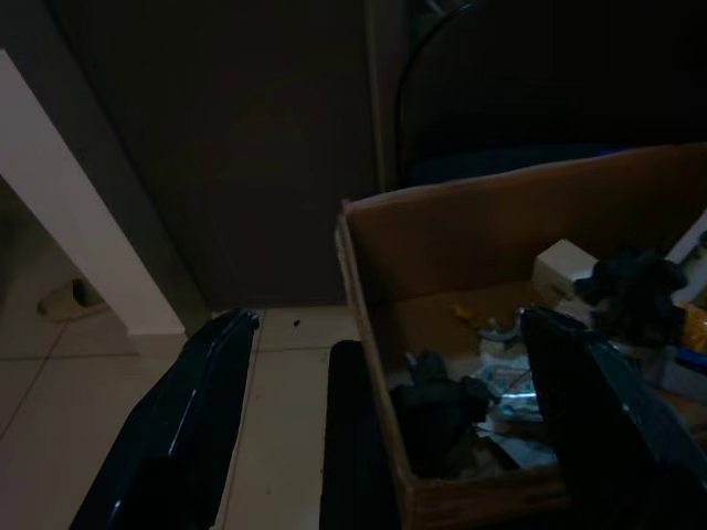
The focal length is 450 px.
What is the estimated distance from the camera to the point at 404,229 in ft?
1.792

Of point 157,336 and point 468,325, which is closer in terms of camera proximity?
point 468,325

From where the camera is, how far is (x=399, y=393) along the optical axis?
44.1 cm

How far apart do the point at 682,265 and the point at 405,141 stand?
14.35 inches

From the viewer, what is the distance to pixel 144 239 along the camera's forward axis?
3.026 ft

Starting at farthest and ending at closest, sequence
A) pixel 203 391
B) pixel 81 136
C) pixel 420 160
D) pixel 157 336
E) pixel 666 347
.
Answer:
pixel 157 336, pixel 81 136, pixel 420 160, pixel 666 347, pixel 203 391

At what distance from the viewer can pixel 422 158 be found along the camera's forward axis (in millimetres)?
601

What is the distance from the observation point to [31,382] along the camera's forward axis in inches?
45.10

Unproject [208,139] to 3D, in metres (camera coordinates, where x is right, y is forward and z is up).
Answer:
(-0.281, 0.856, 0.236)

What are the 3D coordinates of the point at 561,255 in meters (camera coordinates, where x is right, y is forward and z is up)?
(0.265, 0.583, 0.011)

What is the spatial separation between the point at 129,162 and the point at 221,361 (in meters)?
0.932

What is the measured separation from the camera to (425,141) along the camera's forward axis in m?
0.587

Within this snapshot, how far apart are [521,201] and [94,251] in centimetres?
81.0

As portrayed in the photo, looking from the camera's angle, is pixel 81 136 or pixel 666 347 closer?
pixel 666 347

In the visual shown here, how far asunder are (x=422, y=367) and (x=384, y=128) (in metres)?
0.518

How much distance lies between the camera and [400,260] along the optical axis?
0.582 m

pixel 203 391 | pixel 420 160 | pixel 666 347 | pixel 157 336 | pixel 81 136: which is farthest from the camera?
pixel 157 336

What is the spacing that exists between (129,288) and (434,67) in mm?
789

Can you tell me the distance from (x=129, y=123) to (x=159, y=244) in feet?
0.852

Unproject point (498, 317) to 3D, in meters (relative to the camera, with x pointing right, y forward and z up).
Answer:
(0.192, 0.609, -0.072)

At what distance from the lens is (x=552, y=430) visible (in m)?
0.092

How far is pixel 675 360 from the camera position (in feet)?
1.399

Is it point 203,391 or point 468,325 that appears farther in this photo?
point 468,325
